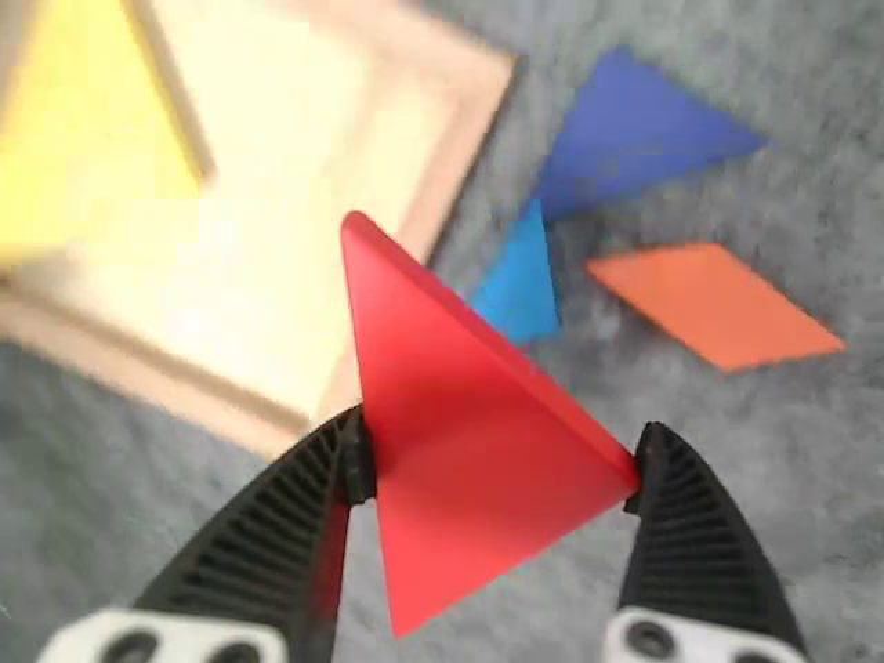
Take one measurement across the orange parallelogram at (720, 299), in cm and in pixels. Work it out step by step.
Real span ≈ 2.6 cm
Endpoints: (686, 345), (745, 266)
Span in pixels = √((745 - 686)² + (345 - 266)²) = 99 px
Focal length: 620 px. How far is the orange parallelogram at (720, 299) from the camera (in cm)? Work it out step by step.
Distance = focal length · real span / span in pixels = 620 · 2.6 / 99 = 16.3 cm
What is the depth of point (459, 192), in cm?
17.1
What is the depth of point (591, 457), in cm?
10.6
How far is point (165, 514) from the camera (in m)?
0.193
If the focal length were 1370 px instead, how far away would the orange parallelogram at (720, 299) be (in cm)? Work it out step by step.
Distance = focal length · real span / span in pixels = 1370 · 2.6 / 99 = 36.0 cm
